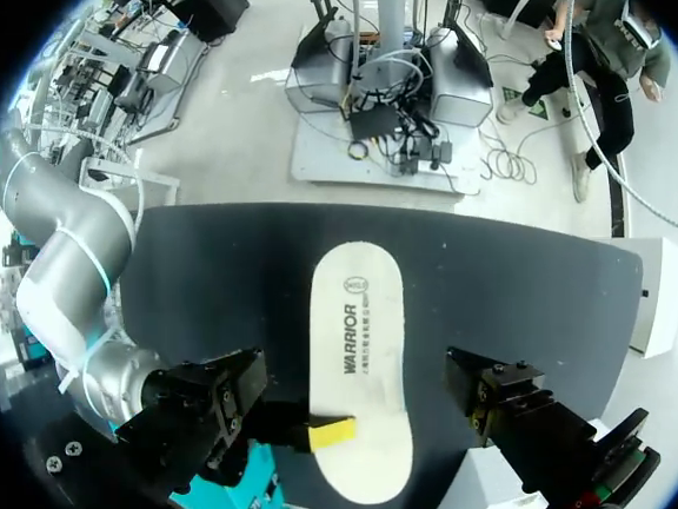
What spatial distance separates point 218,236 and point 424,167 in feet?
2.614

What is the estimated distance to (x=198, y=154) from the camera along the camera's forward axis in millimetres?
1200

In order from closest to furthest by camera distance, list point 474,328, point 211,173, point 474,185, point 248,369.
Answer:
point 248,369, point 474,328, point 474,185, point 211,173

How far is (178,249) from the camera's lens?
379mm

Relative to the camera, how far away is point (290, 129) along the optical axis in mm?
1090

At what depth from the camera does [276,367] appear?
34.9 cm

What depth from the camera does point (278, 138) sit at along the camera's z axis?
110.2cm

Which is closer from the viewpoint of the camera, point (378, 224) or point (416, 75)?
point (378, 224)

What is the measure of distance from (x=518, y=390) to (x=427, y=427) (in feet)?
1.161

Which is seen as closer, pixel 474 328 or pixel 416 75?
pixel 474 328

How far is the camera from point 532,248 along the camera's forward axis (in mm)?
276

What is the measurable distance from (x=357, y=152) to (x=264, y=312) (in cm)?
81.9

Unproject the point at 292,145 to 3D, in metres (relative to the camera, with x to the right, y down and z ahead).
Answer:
(-0.224, -0.516, 1.087)

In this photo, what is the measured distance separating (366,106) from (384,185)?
35.4 cm

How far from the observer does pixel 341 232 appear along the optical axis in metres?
0.324

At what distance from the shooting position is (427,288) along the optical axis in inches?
12.02

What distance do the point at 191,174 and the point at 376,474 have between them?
1531 millimetres

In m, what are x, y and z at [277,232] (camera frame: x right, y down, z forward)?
(-0.087, -0.031, 0.341)

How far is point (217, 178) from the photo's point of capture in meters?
1.171

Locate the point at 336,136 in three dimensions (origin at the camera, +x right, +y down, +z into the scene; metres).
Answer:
(-0.018, -0.502, 0.973)

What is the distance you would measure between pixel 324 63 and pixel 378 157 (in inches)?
17.81

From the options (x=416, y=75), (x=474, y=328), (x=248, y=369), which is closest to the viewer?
(x=248, y=369)

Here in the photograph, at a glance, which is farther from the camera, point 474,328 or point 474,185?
point 474,185
